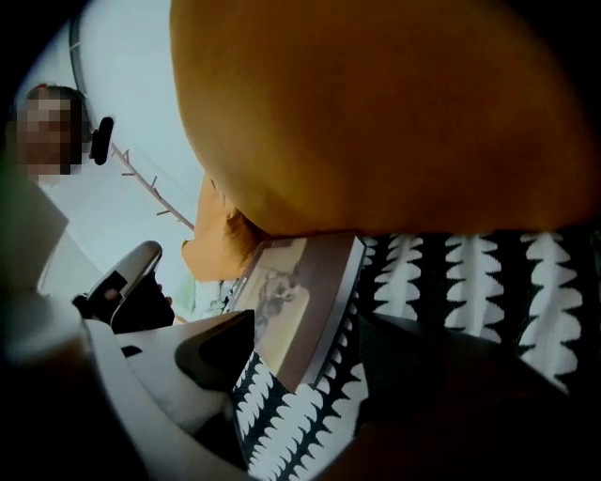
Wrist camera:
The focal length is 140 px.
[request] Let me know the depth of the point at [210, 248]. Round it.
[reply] 35 cm
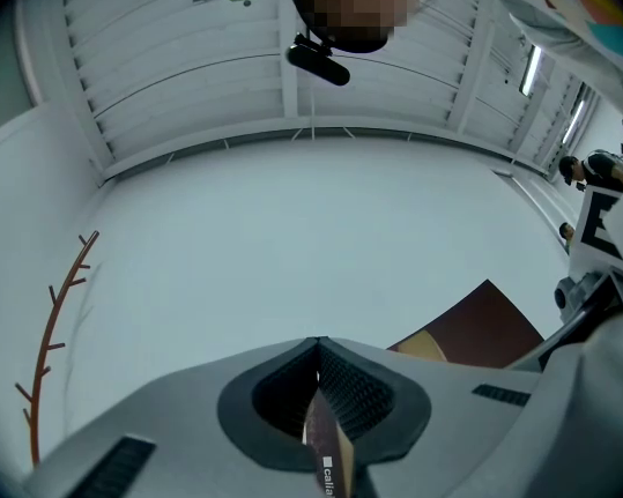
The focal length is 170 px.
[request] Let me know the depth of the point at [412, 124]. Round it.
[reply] 136 cm
